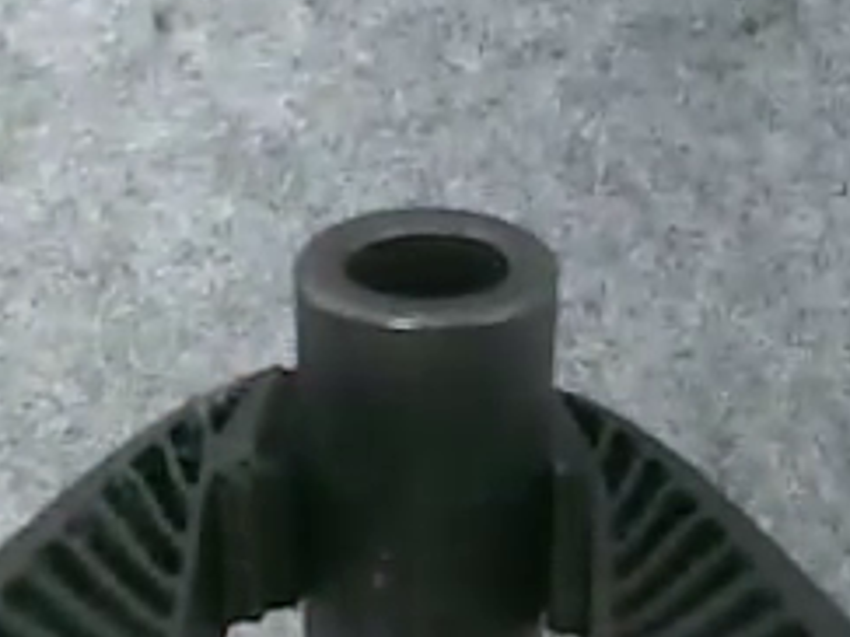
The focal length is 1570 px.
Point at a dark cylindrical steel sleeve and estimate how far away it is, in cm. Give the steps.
Pixel: (397, 491)
Edge pixels: (302, 474), (547, 474)
Apparent size = 547 - 302 = 245 px
True size ≈ 1.8 cm
Depth = focal length · true size / apparent size = 1570 · 1.8 / 245 = 11.5 cm
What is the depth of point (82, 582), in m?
0.102
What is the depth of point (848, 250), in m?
0.272
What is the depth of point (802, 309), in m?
0.271
